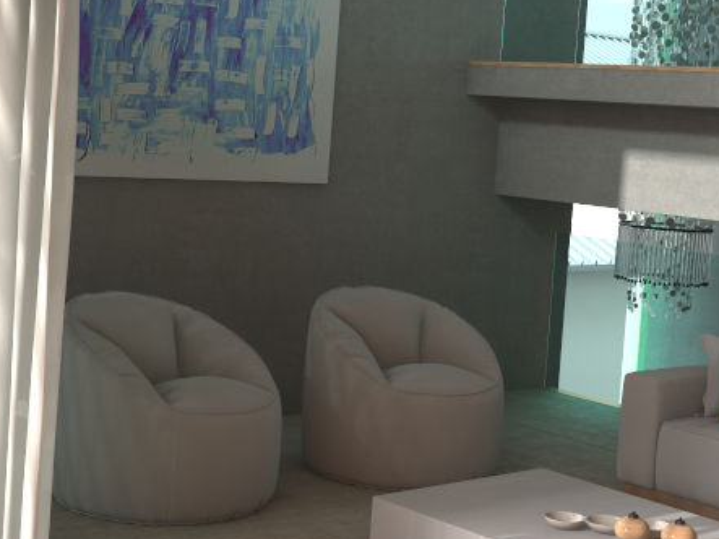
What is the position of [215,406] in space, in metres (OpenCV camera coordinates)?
(-0.55, 0.52, 5.60)

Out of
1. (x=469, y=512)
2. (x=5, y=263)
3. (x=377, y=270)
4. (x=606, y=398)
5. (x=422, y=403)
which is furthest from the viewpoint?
(x=606, y=398)

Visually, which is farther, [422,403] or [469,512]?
[422,403]

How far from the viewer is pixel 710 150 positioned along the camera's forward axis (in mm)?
7304

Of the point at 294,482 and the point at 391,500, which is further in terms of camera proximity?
the point at 294,482

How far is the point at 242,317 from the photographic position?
7.41 m

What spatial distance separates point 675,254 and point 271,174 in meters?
2.40

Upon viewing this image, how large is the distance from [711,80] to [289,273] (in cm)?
239

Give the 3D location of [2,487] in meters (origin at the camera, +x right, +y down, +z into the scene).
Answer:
(-1.04, 0.64, 4.32)

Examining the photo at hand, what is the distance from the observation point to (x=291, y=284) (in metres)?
7.59

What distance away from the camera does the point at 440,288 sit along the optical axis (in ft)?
27.2

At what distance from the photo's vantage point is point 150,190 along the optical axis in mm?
6953

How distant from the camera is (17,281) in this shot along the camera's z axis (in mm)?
4093

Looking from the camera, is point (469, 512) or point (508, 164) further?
point (508, 164)

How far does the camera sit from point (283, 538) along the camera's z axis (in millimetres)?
5484

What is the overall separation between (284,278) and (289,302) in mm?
137

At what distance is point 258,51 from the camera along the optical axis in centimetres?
722

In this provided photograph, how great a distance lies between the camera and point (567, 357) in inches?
345

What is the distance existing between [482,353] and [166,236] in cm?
165

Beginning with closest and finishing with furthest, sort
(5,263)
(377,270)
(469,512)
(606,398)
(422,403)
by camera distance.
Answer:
(5,263), (469,512), (422,403), (377,270), (606,398)

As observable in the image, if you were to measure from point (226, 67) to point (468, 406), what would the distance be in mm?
2122

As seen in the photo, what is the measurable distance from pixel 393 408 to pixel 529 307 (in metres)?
2.79

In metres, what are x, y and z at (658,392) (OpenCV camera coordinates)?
(1.28, 0.52, 6.11)
